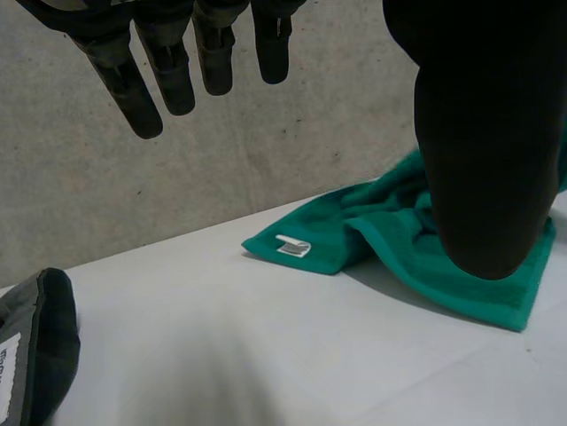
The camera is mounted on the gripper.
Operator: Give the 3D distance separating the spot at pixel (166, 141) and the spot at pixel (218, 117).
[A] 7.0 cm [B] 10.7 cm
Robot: B
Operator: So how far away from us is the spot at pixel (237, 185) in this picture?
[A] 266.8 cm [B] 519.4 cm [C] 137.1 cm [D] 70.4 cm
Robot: D
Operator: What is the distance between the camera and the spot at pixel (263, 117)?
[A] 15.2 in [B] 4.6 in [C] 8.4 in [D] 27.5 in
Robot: D
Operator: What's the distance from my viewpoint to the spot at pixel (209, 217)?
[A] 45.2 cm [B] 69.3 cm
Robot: B
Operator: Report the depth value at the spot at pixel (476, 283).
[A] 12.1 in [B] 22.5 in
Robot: A
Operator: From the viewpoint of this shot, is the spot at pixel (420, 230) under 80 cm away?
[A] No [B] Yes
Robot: B
